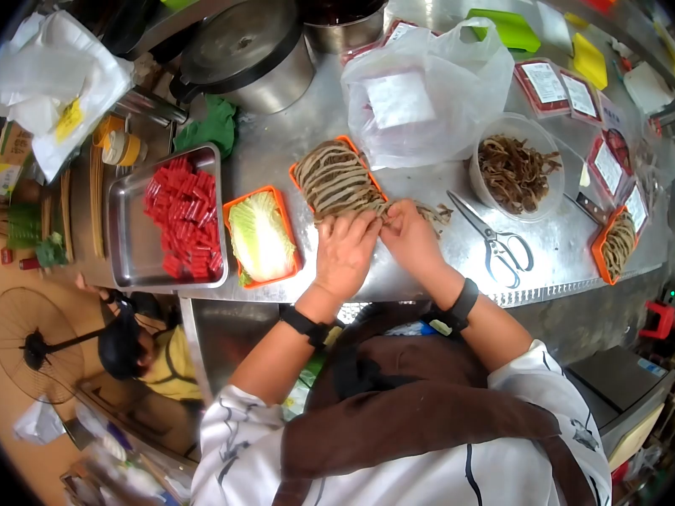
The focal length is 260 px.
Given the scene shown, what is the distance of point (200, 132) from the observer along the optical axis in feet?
1.471

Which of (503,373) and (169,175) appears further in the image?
(169,175)

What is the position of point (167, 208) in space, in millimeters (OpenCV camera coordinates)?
(-379, -97, 483)

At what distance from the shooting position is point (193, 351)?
2.042ft

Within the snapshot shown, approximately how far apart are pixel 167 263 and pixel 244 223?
0.238 m

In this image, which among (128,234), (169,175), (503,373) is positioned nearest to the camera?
(503,373)

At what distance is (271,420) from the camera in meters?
0.255

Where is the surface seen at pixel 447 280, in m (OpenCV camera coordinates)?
(0.144, 0.037, 0.318)

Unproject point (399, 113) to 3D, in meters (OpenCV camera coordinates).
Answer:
(0.101, -0.230, 0.374)

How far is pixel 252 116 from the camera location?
0.469 m

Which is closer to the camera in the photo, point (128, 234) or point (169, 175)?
point (169, 175)

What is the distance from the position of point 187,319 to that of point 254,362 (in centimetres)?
42.0

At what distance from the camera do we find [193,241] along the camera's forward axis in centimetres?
47.6

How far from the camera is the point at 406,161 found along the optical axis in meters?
0.405

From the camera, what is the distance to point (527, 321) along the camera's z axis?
109.1cm

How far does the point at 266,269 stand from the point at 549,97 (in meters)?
0.704

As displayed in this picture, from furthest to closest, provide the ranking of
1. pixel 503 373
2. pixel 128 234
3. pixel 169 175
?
pixel 128 234
pixel 169 175
pixel 503 373

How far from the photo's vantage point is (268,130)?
465mm

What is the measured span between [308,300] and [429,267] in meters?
0.169

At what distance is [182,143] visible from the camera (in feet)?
1.575

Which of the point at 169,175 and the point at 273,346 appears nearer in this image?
the point at 273,346

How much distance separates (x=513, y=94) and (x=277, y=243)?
1.865 ft

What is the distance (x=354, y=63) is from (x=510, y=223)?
0.399m
